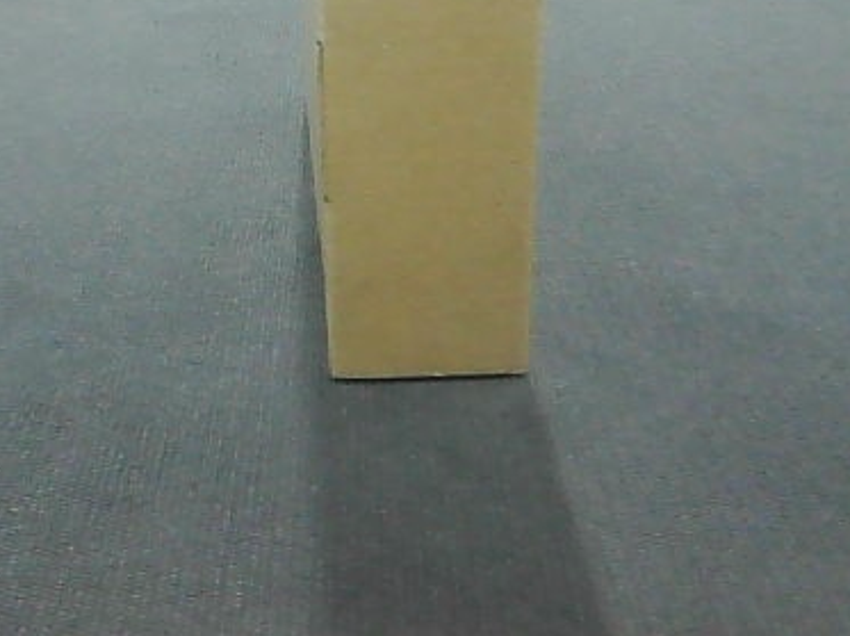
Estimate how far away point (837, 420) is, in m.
0.296
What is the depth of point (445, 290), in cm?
29.6
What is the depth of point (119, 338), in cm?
34.4
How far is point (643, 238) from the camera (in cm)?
39.1
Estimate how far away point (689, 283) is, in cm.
36.5
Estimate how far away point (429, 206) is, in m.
0.287
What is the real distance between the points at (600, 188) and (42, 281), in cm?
21.0
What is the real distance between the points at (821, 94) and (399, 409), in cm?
31.3
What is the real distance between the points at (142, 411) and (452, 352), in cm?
8.7
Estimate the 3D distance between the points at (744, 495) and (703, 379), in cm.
5.0
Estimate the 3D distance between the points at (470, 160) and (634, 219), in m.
0.145
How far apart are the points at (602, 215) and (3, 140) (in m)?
0.256
